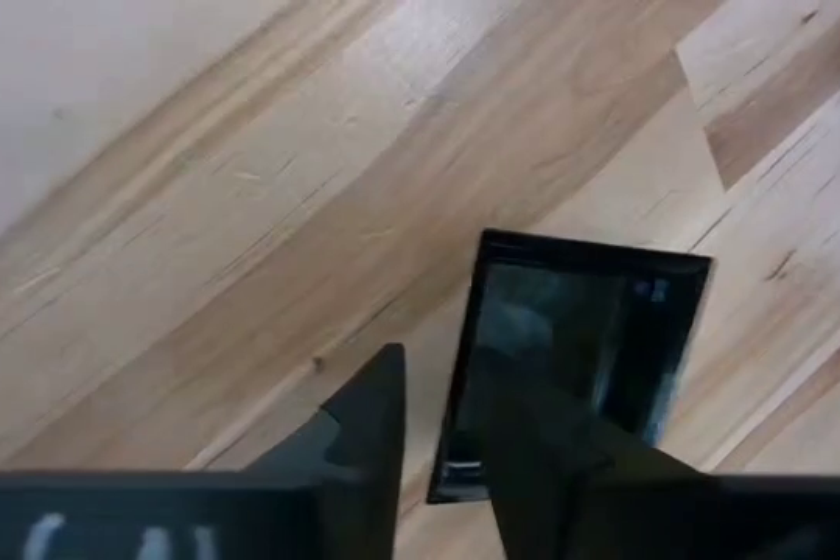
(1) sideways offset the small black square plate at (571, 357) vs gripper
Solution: Right 2.9cm.
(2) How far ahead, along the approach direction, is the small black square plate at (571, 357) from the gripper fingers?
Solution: About 0.7cm.
